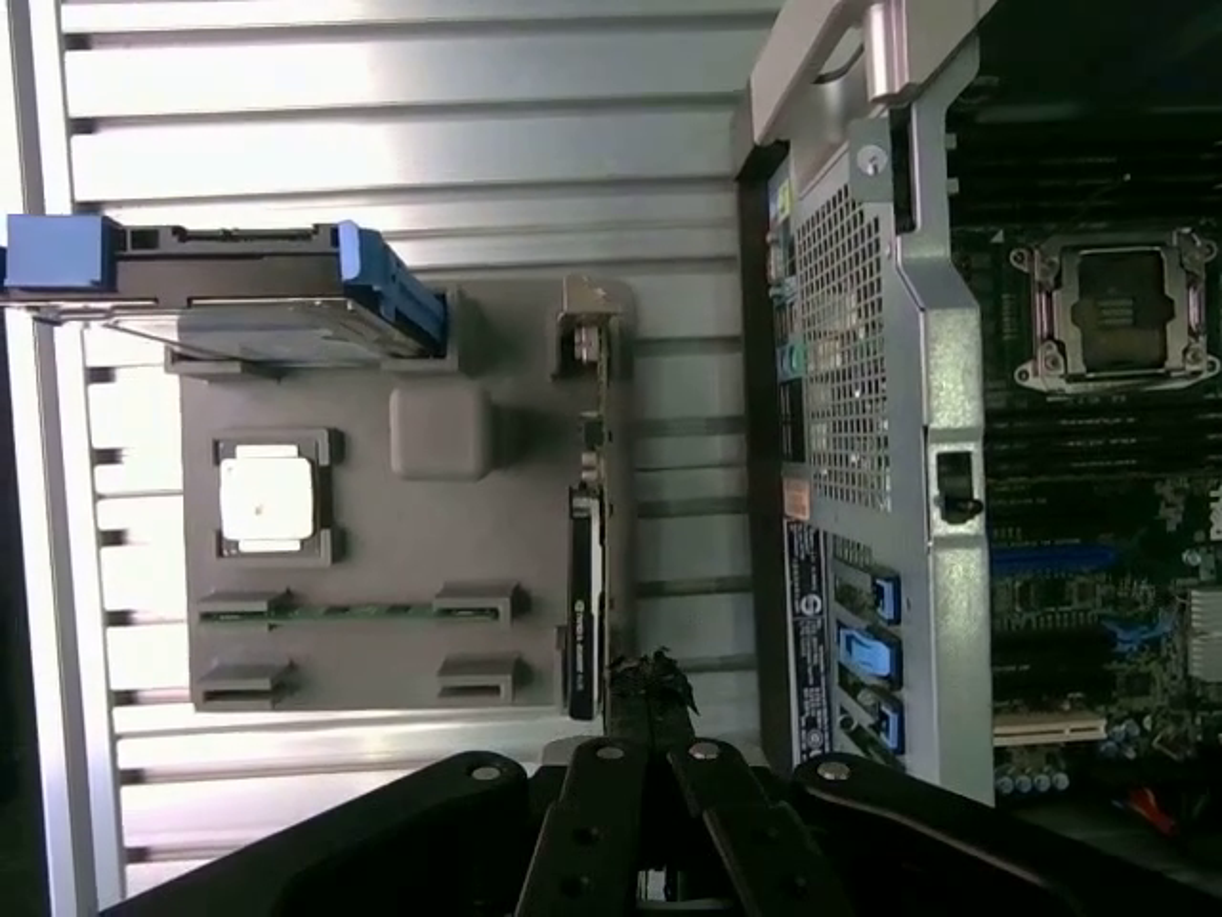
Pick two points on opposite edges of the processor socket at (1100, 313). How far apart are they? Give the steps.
Physical span ≈ 8.4 cm
Edge pixels: (1034, 317), (1204, 308)
Span in pixels = √((1204 − 1034)² + (317 − 308)²) = 170 px
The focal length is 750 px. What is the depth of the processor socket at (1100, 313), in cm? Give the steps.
Distance = focal length × physical span ÷ span in pixels = 750 × 8.4 ÷ 170 = 37.1 cm
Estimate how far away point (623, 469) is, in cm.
37.1
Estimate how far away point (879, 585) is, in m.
0.240
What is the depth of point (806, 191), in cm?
29.9
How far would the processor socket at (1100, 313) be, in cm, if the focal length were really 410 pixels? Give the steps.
Distance = focal length × physical span ÷ span in pixels = 410 × 8.4 ÷ 170 = 20.3 cm
